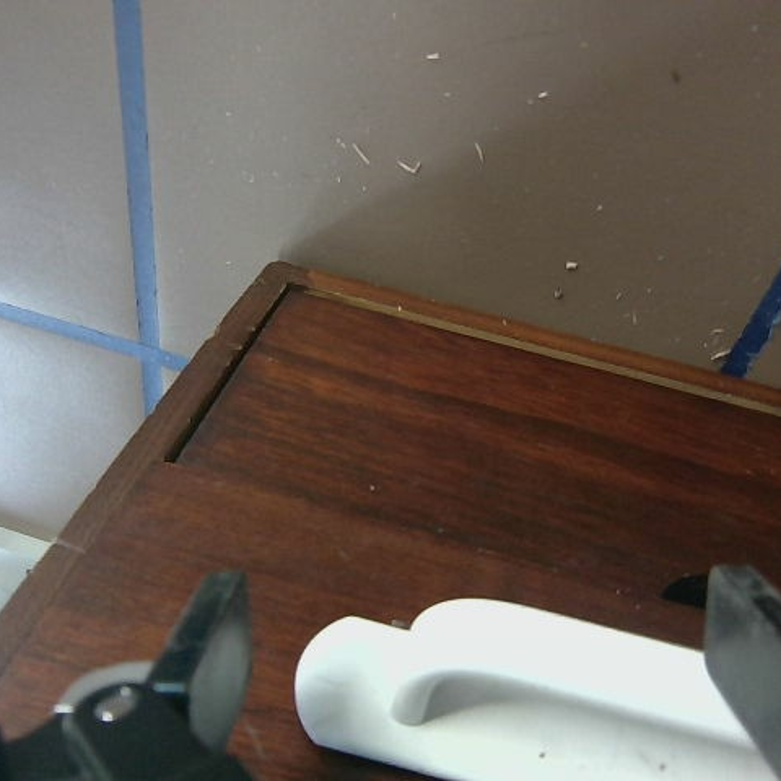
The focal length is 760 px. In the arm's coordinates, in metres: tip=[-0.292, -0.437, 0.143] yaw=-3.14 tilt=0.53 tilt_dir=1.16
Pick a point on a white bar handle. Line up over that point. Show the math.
White bar handle: pixel (539, 685)
Where the gripper would land: (553, 239)
Gap right in the picture ~ 0.016 m
Gap up in the picture ~ -0.017 m
Picture right, in the arm's axes = (cos(yaw), sin(yaw)) = (cos(-3.14), sin(-3.14)) = (-1.000, -0.002)
Picture up, in the arm's axes = (-sin(yaw), cos(yaw)) = (0.002, -1.000)
Move = gap right * picture right + gap up * picture up = 0.016 * (-1.000, -0.002) + (-0.017) * (0.002, -1.000) = (-0.016, 0.017) m
New position = tip + move = (-0.292, -0.437) + (-0.016, 0.017) = (-0.308, -0.420) m
Distance to move = sqrt((-0.016)**2 + 0.017**2) = 0.023 m
Lined up already (within 0.02 m)? 0.023 >= 0.02, so no
